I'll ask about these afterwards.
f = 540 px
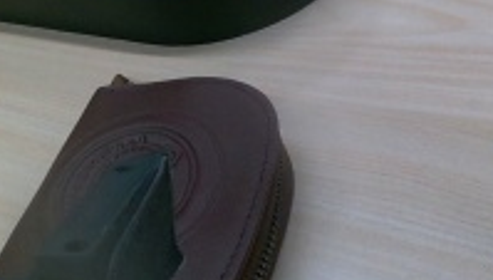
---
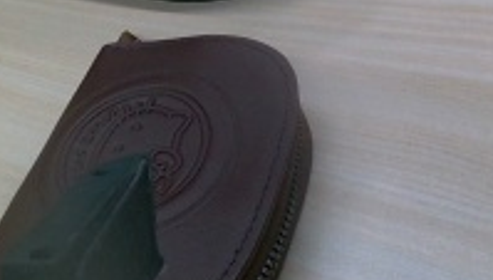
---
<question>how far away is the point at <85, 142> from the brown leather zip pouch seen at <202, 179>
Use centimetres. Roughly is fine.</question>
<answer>5</answer>
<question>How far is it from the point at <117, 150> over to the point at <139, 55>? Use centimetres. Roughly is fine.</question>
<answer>4</answer>
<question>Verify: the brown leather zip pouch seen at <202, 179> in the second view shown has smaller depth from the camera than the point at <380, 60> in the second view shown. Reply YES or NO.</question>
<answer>YES.</answer>
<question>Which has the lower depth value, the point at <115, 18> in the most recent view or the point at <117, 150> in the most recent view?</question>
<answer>point at <117, 150> in the most recent view</answer>
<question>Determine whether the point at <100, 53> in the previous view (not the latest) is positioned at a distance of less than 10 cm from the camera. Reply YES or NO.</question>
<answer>NO.</answer>
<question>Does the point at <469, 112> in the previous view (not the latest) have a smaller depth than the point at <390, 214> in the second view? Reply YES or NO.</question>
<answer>NO.</answer>
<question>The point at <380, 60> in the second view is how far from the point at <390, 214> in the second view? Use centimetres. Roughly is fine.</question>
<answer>6</answer>
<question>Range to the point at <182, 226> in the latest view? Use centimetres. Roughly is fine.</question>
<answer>14</answer>
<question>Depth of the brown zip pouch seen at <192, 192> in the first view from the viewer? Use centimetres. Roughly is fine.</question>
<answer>17</answer>
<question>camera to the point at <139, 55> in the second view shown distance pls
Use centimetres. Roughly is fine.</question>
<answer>19</answer>
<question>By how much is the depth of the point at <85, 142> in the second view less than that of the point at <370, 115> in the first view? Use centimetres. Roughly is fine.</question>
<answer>3</answer>
